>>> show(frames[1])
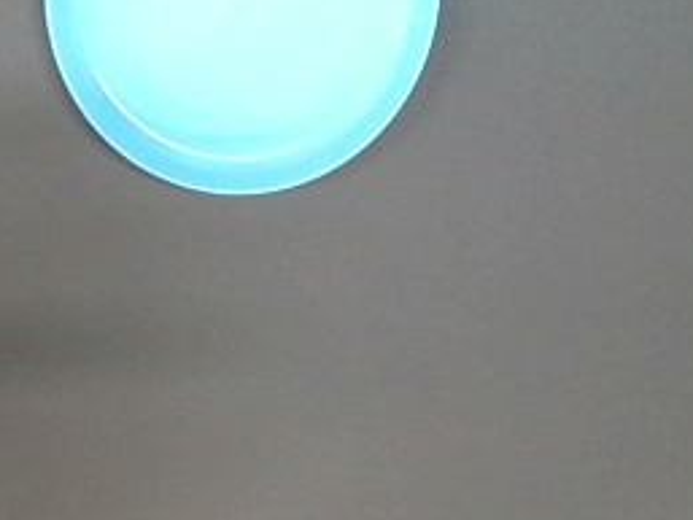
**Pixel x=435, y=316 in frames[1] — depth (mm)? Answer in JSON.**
{"value_mm": 573}

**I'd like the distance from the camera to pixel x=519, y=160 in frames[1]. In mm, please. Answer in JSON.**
{"value_mm": 557}

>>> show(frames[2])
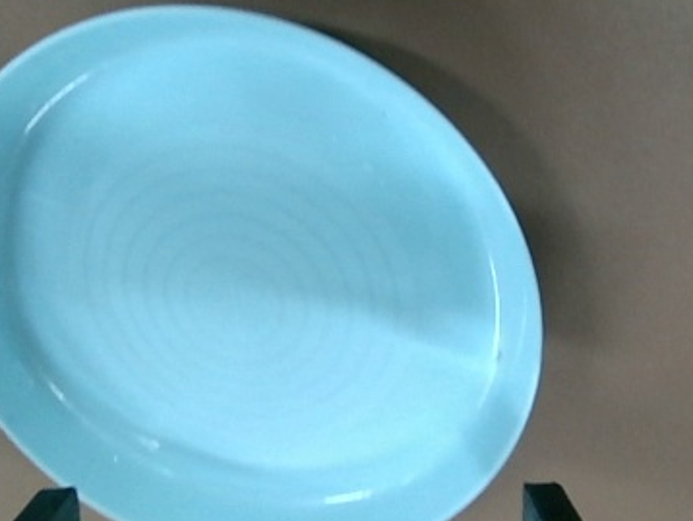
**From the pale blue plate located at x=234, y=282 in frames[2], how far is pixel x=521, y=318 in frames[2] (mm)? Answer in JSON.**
{"value_mm": 86}

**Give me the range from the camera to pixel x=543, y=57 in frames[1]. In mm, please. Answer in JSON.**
{"value_mm": 545}

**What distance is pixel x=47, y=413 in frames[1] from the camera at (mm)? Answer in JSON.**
{"value_mm": 553}

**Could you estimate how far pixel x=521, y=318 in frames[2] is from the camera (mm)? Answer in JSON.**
{"value_mm": 209}

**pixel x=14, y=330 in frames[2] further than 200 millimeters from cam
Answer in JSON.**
{"value": true}

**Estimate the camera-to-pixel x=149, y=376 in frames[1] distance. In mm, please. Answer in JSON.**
{"value_mm": 557}

